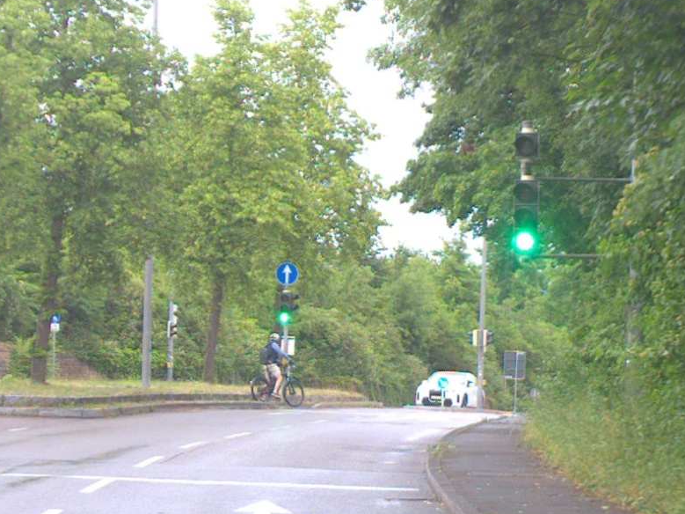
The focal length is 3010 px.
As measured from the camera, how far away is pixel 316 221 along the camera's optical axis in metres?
79.8

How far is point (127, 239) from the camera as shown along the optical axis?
60779 mm

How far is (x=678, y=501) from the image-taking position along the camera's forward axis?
2406cm

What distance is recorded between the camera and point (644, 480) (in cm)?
2722

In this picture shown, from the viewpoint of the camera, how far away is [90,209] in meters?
61.9

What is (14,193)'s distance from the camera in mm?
55512

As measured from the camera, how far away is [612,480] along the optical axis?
2794 centimetres

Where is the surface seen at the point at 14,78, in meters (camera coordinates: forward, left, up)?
(54.20, 5.90, 3.18)

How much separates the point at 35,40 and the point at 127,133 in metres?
6.36

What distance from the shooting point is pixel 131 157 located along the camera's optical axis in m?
60.7

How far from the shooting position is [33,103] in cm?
5420

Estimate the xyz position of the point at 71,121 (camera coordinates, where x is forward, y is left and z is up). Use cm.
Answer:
(5598, 504, 249)

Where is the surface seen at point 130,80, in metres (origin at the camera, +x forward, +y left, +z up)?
(55.85, 3.93, 3.24)
